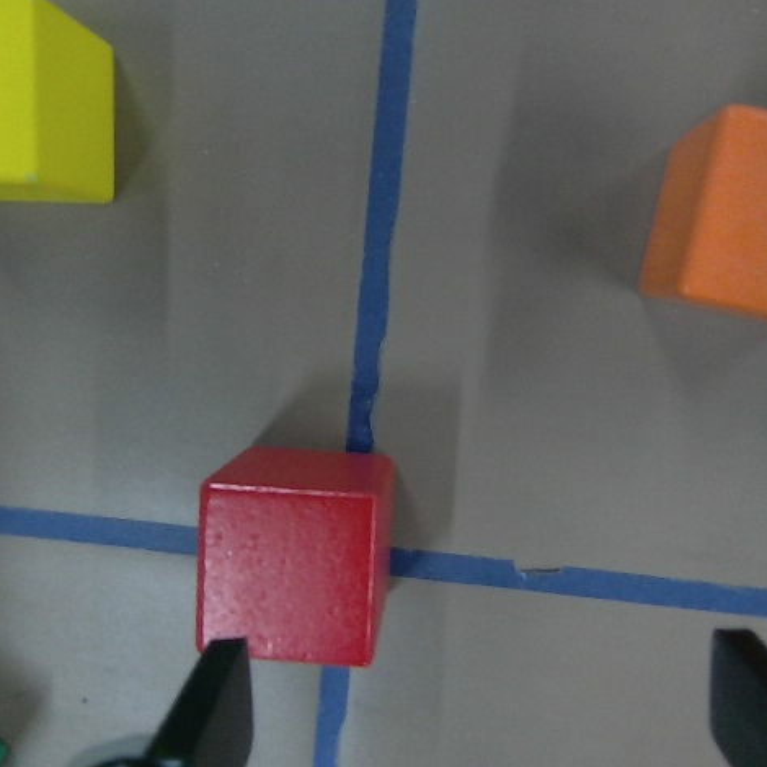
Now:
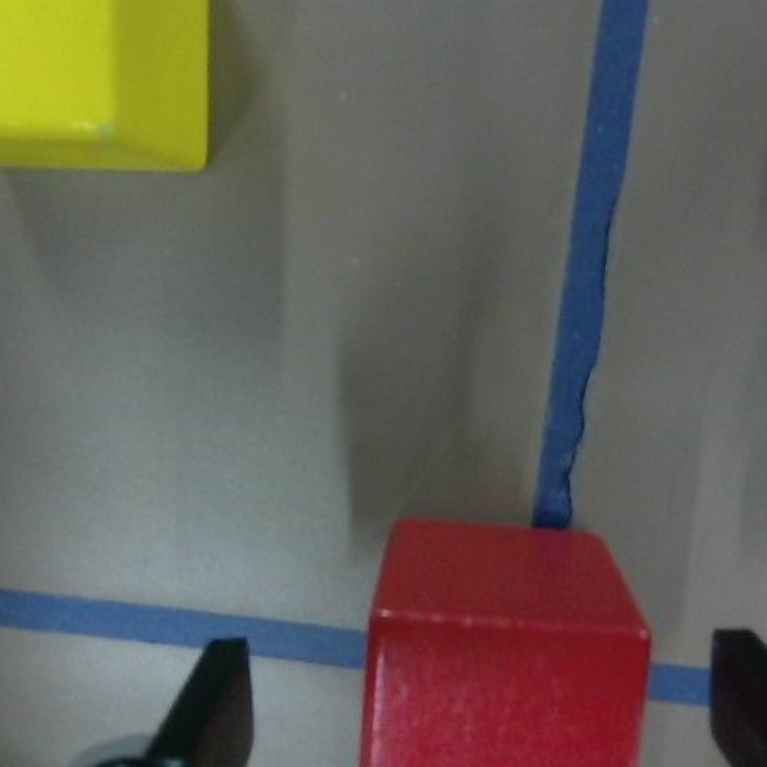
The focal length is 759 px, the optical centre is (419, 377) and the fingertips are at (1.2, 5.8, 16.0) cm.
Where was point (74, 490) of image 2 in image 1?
[22, 431]
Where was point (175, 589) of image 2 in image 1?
[94, 502]
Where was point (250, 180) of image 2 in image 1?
[144, 210]
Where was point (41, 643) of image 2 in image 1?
out of view
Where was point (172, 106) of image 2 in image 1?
[83, 160]
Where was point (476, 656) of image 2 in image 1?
[269, 511]
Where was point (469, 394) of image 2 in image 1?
[299, 359]
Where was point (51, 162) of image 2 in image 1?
[5, 196]
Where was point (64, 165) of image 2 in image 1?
[14, 199]
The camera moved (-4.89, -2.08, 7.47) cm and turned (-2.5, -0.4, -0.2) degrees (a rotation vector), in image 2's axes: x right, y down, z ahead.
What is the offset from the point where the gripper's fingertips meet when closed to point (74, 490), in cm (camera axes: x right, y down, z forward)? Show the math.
Match in image 1: (22, 431)
Lens distortion: small
Without the rotation = (22, 431) rotated by (2.5, 0.4, 0.2) degrees = (29, 396)
Parallax in y = 396 − 490 = -94 px
Pixels from centre = 396 − 377 = 19 px
Depth = (focal length × move down − pixels from centre × move ahead) ÷ parallax = (759 × (-2.08) − 19 × 7.47) ÷ (-94) = (-1578.72 − 141.93) ÷ (-94) = -1720.65 ÷ (-94) = 18.3 cm
Right of the camera = (x − centre x) × depth ÷ focal length = (74 − 419) × 18.3 ÷ 759 = -8.3 cm
Down from the camera = (y − centre y) × depth ÷ focal length = (490 − 377) × 18.3 ÷ 759 = 2.7 cm
From the fingertips = (right, down, depth) − fingertips = (-8.3, 2.7, 18.3) − (1.2, 5.8, 16.0) = (-9.5, -3.1, 2.3) cm
Would the fingertips close on that exact spot? no
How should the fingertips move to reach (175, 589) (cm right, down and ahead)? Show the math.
Match in image 1: (94, 502)
Lens distortion: small
Without the rotation = (94, 502) rotated by (2.5, 0.4, 0.2) degrees = (102, 467)
Parallax in y = 467 − 589 = -122 px
Pixels from centre = 467 − 377 = 90 px
Depth = (focal length × move down − pixels from centre × move ahead) ÷ parallax = (759 × (-2.08) − 90 × 7.47) ÷ (-122) = (-1578.72 − 672.3) ÷ (-122) = -2251.02 ÷ (-122) = 18.5 cm
Right of the camera = (x − centre x) × depth ÷ focal length = (175 − 419) × 18.5 ÷ 759 = -5.9 cm
Down from the camera = (y − centre y) × depth ÷ focal length = (589 − 377) × 18.5 ÷ 759 = 5.2 cm
From the fingertips = (right, down, depth) − fingertips = (-5.9, 5.2, 18.5) − (1.2, 5.8, 16.0) = (-7.1, -0.6, 2.5) cm
Would the fingertips close on that exact spot? no
